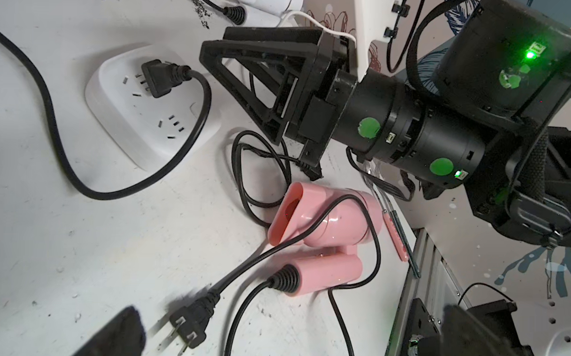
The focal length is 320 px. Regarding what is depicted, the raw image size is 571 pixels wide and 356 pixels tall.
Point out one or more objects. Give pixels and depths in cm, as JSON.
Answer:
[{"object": "loose plug", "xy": [188, 326], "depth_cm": 24.1}]

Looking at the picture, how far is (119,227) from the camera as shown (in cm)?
24.3

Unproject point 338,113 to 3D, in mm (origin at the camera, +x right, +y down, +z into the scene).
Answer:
(32, -37, 191)

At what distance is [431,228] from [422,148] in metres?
0.560

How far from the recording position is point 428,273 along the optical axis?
24.93 inches

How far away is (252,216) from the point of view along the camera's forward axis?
1.123 ft

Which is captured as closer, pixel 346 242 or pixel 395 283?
pixel 346 242

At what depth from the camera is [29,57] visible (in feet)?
0.766

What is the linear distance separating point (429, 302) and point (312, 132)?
0.506 metres

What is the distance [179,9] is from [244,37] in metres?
0.207

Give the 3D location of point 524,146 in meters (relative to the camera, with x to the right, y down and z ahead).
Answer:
(0.154, -0.020, 0.203)

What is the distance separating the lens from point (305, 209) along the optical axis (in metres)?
0.331

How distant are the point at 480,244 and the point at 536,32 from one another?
613 mm

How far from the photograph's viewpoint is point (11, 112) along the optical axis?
0.704 ft

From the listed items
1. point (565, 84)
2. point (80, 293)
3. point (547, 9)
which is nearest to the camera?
point (565, 84)

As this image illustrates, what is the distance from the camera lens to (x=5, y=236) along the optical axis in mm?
194

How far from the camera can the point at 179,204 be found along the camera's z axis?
286 mm

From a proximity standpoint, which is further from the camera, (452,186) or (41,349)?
(452,186)
